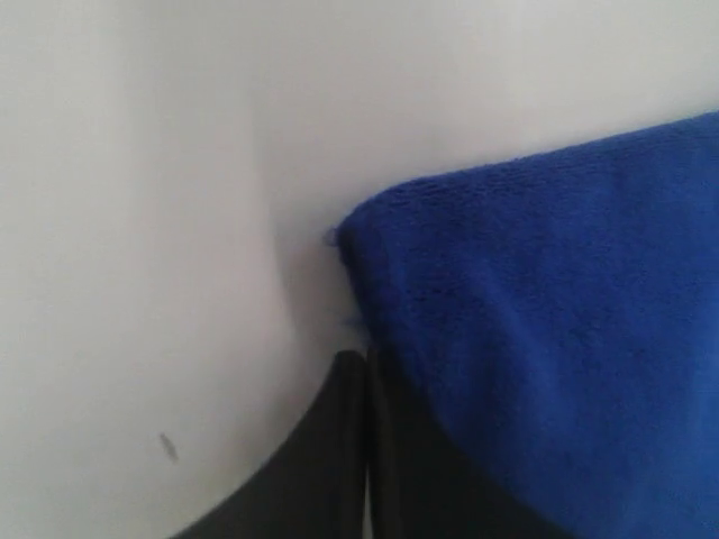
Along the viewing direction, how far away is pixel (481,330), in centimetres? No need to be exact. Roughly 13 cm.
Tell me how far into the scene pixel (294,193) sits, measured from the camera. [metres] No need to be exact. Roughly 0.13 m.
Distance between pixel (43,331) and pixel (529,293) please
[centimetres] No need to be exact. Roughly 11 cm.
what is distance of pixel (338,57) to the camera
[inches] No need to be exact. Roughly 5 in.
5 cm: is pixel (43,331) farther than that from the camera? Yes.
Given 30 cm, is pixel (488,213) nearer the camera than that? Yes.
